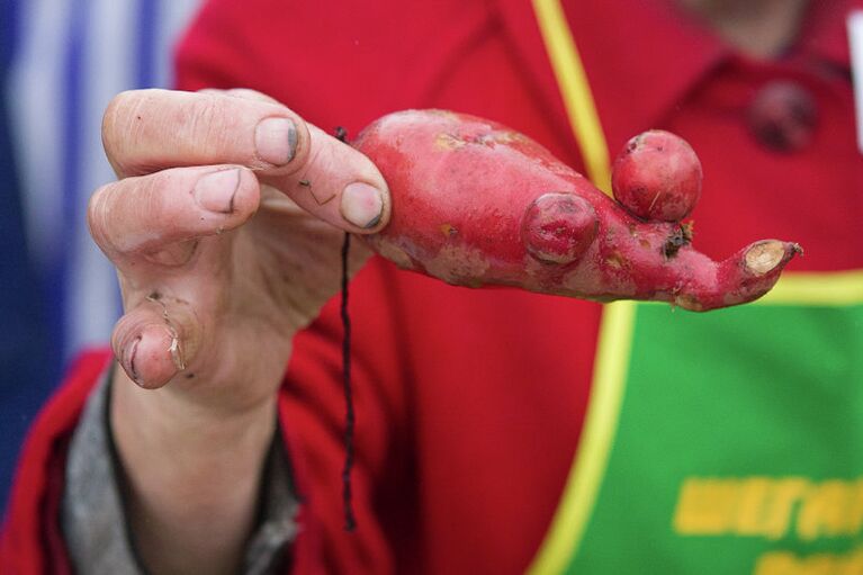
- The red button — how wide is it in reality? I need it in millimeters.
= 30
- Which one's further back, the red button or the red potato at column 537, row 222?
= red button
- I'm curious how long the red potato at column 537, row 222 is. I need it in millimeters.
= 133
